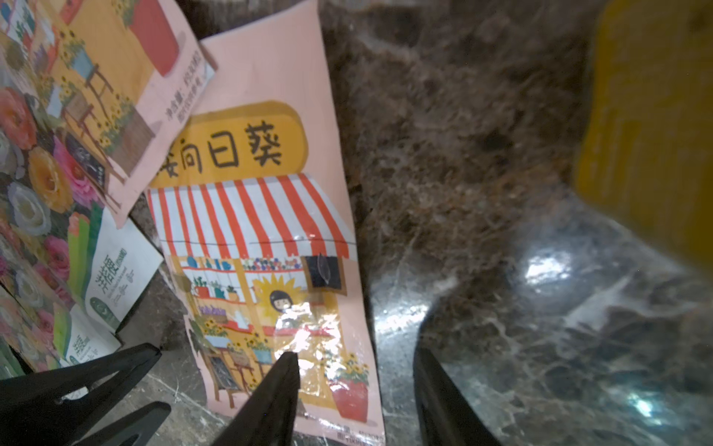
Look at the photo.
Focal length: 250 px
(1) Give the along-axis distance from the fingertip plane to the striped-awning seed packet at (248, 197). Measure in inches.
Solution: 1.1 inches
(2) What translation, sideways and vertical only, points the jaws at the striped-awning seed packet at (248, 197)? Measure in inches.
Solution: Left: 1.7 inches and up: 2.1 inches
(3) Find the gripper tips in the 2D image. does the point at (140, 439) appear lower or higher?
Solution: Lower
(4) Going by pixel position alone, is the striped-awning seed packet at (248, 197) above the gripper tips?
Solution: Yes
